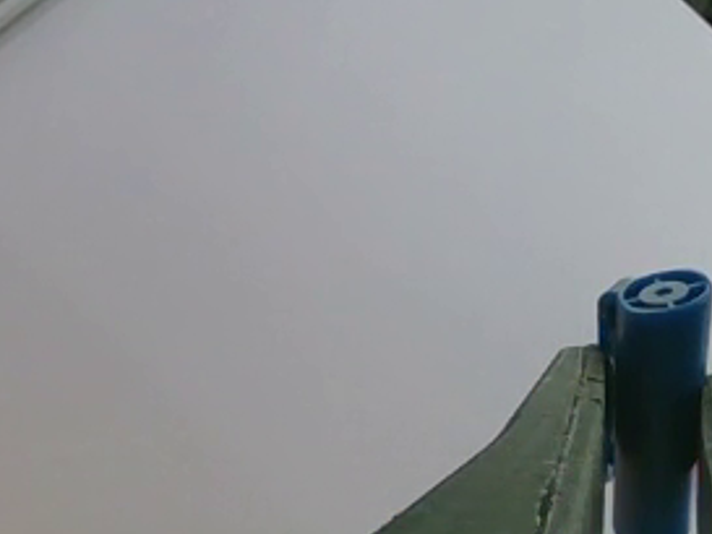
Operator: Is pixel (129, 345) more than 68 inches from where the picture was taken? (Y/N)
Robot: N.
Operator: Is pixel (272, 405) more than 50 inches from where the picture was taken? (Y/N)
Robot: N.
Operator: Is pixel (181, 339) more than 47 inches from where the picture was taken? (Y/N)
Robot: N.
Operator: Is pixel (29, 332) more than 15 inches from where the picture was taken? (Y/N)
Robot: Y.
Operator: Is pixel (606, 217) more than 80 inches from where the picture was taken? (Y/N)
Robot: N.
